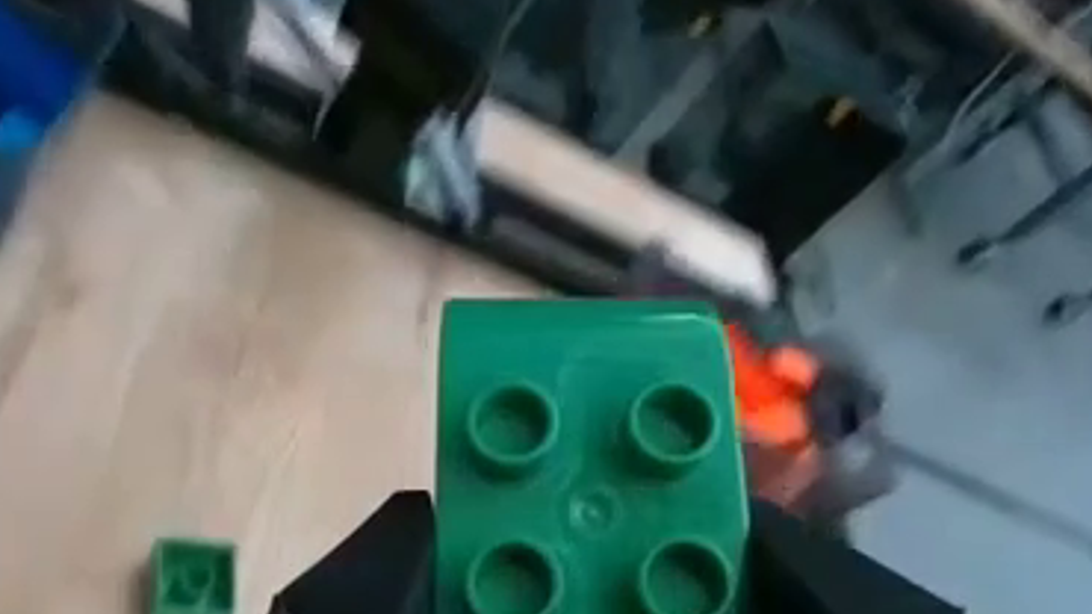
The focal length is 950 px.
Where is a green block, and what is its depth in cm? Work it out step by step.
Pixel: (193, 568)
Endpoints: (147, 583), (233, 588)
Size in pixels = sqrt((233 - 147)^2 + (588 - 583)^2) = 86 px
Real size: about 3.7 cm
Depth = focal length * real size / size in pixels = 950 * 3.7 / 86 = 40.9 cm
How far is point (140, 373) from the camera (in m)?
0.46
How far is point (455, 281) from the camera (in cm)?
62.2
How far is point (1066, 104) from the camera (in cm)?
356.6
